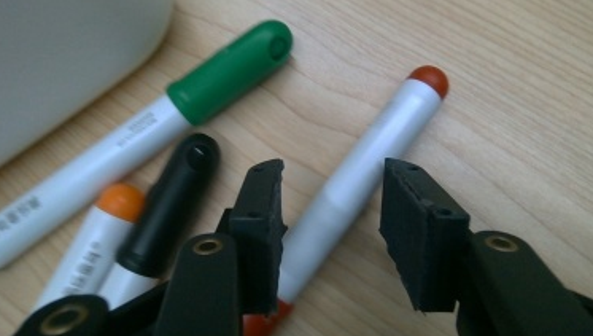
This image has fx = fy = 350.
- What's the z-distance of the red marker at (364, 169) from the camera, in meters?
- 0.111 m.
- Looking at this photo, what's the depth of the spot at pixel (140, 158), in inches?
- 4.6 in.
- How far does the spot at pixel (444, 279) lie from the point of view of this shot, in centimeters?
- 6.9 cm.
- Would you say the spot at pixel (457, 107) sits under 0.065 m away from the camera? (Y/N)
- N.
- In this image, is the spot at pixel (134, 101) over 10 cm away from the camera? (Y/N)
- Y.
